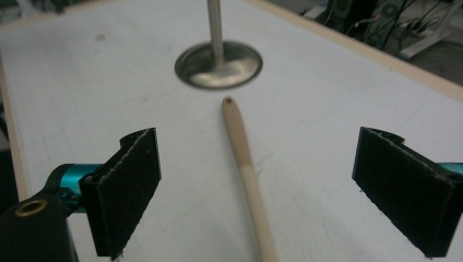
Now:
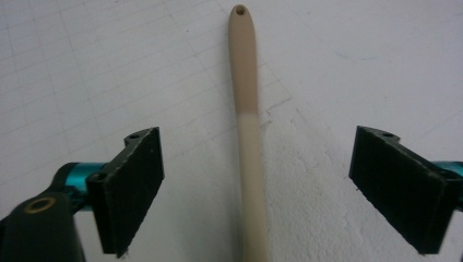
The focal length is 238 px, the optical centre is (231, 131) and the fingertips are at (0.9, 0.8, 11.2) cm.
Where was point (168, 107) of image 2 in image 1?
[189, 170]
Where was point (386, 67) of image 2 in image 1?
[330, 124]
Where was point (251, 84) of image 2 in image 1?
[244, 147]
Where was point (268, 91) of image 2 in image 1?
[256, 150]
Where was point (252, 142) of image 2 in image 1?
[252, 185]
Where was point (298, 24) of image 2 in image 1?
[267, 105]
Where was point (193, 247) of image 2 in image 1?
out of view
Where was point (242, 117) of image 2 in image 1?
[243, 168]
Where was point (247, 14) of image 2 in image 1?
[233, 102]
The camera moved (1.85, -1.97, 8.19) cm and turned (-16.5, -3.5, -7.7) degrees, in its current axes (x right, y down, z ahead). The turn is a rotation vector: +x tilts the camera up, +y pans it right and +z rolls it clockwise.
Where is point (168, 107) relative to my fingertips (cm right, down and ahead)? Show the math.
In image 1: (189, 170)
Lens distortion: small
With the camera's turn undone = (189, 170) rotated by (16.5, 3.5, 7.7) degrees = (204, 96)
Shift in x = 204 - 168 = 36 px
Pixels from centre = 204 - 231 = -27 px
Depth = (focal length * move right - pixels from centre * move ahead) / shift = (238 * 1.85 - (-27) * 8.19) / 36 = (440.3 - (-221.13)) / 36 = 661.43 / 36 = 18.4 cm
Right of the camera = (x - centre x) * depth / focal length = (168 - 231) * 18.4 / 238 = -4.9 cm
Down from the camera = (y - centre y) * depth / focal length = (107 - 131) * 18.4 / 238 = -1.9 cm
From the fingertips = (right, down, depth) - fingertips = (-4.9, -1.9, 18.4) - (0.9, 0.8, 11.2) = (-5.8, -2.7, 7.2) cm
If I closed now, would that point be between the fingertips? no
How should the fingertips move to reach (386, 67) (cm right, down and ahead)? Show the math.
In image 1: (330, 124)
Lens distortion: small
With the camera's turn undone = (330, 124) rotated by (16.5, 3.5, 7.7) degrees = (357, 68)
Shift in x = 357 - 386 = -29 px
Pixels from centre = 357 - 231 = 126 px
Depth = (focal length * move right - pixels from centre * move ahead) / shift = (238 * 1.85 - 126 * 8.19) / (-29) = (440.3 - 1031.94) / (-29) = -591.64 / (-29) = 20.4 cm
Right of the camera ~ 13.5 cm
Down from the camera ~ -5.5 cm
From the fingertips = (right, down, depth) - fingertips = (13.5, -5.5, 20.4) - (0.9, 0.8, 11.2) = (12.6, -6.3, 9.2) cm
If I closed now, would that point be between the fingertips? no
